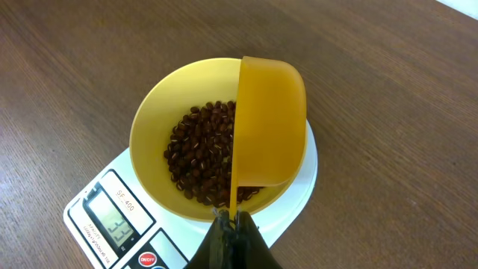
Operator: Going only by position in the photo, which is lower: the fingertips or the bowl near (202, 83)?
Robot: The fingertips
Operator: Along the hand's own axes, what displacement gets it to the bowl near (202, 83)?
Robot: 2.9 cm left, 2.7 cm up and 12.5 cm forward
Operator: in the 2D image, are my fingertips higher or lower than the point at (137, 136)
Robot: Lower
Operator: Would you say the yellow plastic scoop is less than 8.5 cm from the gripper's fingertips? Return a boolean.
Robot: True
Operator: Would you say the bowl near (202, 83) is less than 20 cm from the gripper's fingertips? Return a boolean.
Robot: True
